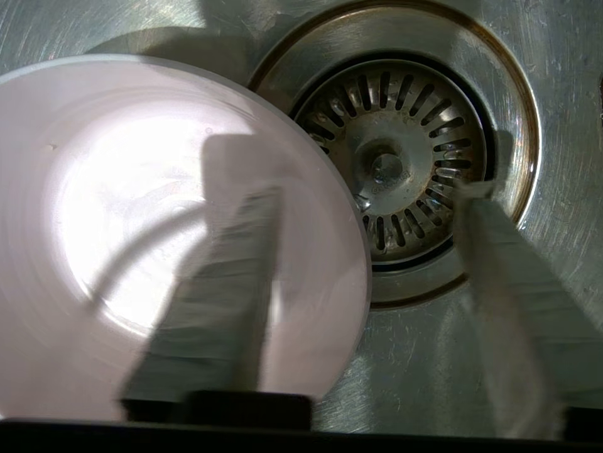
Looking at the spot at pixel x=416, y=391 and the spot at pixel x=504, y=44, what sits nearer the lens is the spot at pixel x=504, y=44.
Looking through the camera, the spot at pixel x=393, y=320 is about 17.7 cm away.
The image puts the spot at pixel x=311, y=39 at a depth of 14.9 cm.
The distance from the camera to the spot at pixel x=351, y=411 is 18.8 cm.
